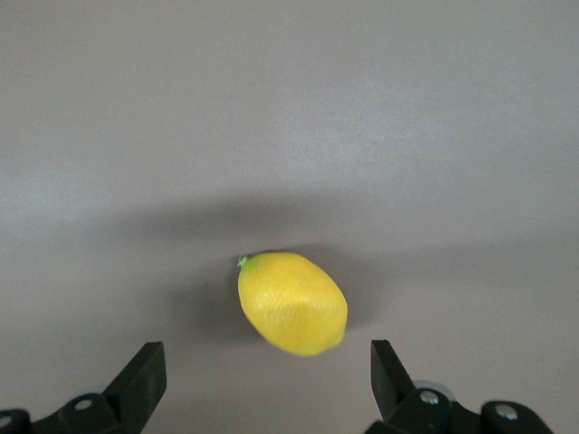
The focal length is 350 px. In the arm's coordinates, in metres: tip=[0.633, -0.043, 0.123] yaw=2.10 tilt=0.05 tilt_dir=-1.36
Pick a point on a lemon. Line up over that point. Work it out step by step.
Lemon: pixel (292, 302)
Going straight down, the gripper lands at: (280, 294)
Gap right in the image ≈ 0.008 m
Gap up in the image ≈ -0.005 m
Image right, in the arm's axes = (cos(yaw), sin(yaw)) = (cos(2.10), sin(2.10)) = (-0.505, 0.863)
Image up, in the arm's axes = (-sin(yaw), cos(yaw)) = (-0.863, -0.505)
Move = gap right · image right + gap up · image up = 0.008 · (-0.505, 0.863) + (-0.005) · (-0.863, -0.505) = (0.000, 0.009) m
Goal = tip + move = (0.633, -0.043) + (0.000, 0.009) = (0.633, -0.034) m
Length of the move = √(0.000² + 0.009²) = 0.009 m
Lined up before the move (within 0.02 m)? 0.009 < 0.02, so yes
